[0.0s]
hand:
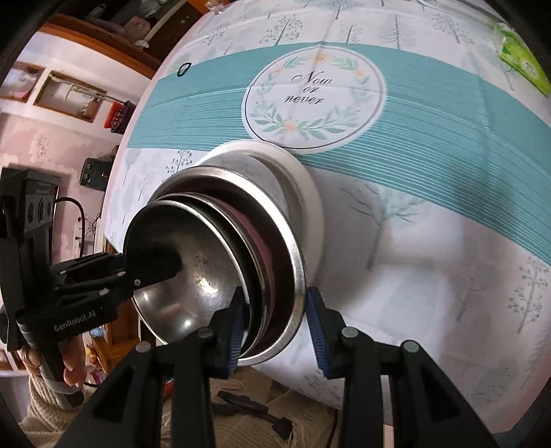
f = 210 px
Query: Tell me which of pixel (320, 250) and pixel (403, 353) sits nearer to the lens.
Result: pixel (403, 353)
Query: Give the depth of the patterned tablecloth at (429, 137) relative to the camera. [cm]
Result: 16.2
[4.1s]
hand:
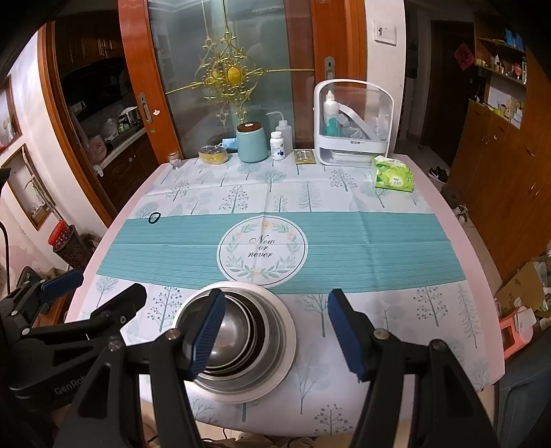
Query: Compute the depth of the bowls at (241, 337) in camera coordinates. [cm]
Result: 25.5
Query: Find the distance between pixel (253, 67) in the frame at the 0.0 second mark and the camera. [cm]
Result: 26.5
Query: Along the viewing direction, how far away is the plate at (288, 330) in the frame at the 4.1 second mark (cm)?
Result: 31.9
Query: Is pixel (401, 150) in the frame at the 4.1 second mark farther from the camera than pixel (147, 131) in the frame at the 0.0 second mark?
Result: yes
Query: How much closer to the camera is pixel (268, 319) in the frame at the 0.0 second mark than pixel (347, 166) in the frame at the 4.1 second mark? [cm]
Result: 54.8
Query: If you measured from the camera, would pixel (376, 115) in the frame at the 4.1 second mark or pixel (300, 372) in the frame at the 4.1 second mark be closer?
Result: pixel (300, 372) in the frame at the 4.1 second mark
